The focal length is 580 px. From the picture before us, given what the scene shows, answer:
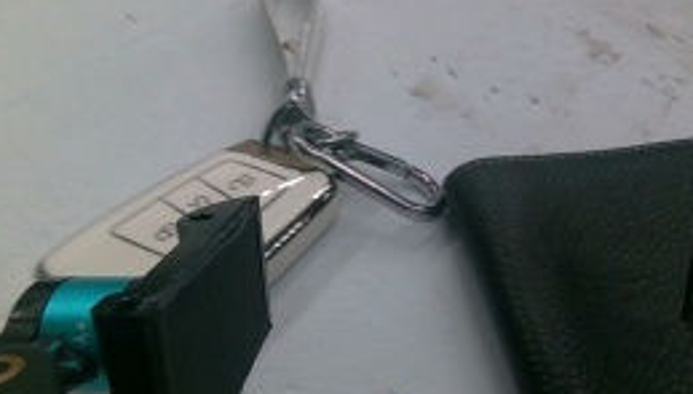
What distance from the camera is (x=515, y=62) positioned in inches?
8.24

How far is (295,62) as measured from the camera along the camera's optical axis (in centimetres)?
19.5

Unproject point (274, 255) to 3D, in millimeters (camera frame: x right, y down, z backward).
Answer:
(-17, 14, -141)

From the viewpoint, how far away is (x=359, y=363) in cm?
13.6

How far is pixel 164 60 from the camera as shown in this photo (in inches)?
8.12

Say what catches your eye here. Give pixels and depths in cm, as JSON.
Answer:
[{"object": "car key", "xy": [143, 231], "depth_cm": 14.3}]

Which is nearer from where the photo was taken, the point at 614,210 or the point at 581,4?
the point at 614,210

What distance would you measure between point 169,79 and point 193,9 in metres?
0.039

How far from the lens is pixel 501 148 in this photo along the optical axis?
0.182m

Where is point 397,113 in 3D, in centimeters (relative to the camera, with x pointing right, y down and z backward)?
(1.7, -2.7, -19.1)

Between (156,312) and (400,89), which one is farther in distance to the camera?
(400,89)

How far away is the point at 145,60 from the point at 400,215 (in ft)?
0.342

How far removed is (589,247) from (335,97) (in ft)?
0.315

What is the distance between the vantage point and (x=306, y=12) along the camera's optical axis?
0.720ft

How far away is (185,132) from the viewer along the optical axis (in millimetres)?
185

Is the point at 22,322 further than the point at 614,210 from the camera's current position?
No

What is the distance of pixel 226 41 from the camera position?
213 millimetres

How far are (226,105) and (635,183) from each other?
12.7 centimetres
